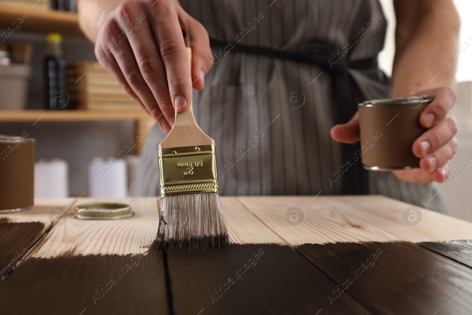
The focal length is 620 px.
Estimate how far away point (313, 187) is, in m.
0.828
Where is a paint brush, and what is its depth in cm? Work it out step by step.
Pixel: (190, 186)
Opposite edges: (182, 29), (191, 249)
Size in pixels = sqrt((191 - 182)^2 + (249 - 29)^2) = 220 px
Actual size: about 20.1 cm
Distance = focal length * actual size / size in pixels = 620 * 20.1 / 220 = 56.6 cm
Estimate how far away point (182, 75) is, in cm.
58.9
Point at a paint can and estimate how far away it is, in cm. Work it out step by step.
Pixel: (391, 132)
Opposite edges: (376, 170), (405, 97)
Size in pixels = sqrt((405 - 376)^2 + (170 - 97)^2) = 79 px
Actual size: about 8.3 cm
Distance = focal length * actual size / size in pixels = 620 * 8.3 / 79 = 65.1 cm
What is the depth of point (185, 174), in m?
0.567
